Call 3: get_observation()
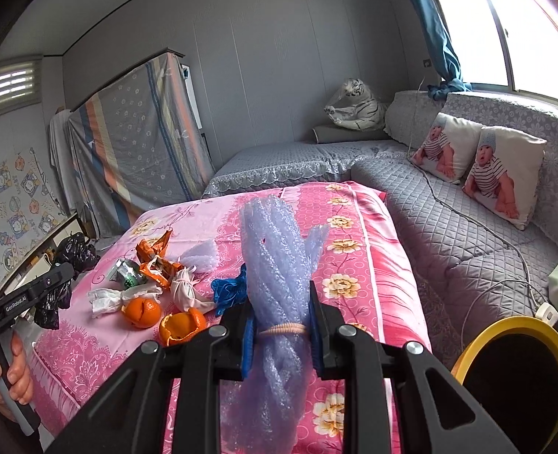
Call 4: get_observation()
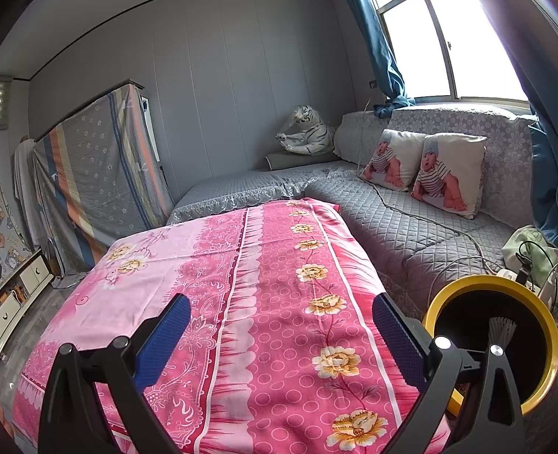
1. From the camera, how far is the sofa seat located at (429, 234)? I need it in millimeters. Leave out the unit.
631
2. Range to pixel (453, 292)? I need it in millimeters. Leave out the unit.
274
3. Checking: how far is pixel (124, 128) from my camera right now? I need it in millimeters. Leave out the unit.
1495
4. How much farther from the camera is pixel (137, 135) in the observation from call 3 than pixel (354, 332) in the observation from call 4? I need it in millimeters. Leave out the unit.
1449
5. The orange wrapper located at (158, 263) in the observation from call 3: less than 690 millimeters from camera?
yes
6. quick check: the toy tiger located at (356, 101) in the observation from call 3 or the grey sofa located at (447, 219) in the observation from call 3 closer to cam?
grey sofa
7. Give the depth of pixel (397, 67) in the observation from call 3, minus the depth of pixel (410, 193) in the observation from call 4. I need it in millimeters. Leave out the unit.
701
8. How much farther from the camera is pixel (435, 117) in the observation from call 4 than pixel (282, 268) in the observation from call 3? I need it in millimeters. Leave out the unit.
882
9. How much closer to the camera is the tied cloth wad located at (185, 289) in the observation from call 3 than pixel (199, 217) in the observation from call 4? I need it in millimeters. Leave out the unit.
1154
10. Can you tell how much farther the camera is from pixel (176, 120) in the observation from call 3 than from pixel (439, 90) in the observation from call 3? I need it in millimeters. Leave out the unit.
582
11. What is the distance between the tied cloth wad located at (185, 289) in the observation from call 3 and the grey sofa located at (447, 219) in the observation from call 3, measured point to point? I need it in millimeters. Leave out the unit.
750
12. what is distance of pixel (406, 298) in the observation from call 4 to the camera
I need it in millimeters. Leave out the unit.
568
